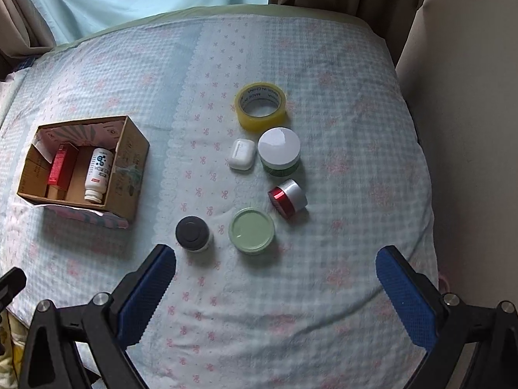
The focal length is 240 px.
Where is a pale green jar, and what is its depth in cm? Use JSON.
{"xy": [252, 231], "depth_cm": 34.8}
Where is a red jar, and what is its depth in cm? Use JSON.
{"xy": [288, 199], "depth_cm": 35.7}
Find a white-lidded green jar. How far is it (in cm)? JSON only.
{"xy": [279, 151], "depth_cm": 37.6}
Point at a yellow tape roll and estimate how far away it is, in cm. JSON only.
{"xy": [261, 105], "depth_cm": 47.2}
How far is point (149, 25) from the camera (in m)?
0.589
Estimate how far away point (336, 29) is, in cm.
56.3
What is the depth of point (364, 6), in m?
0.618
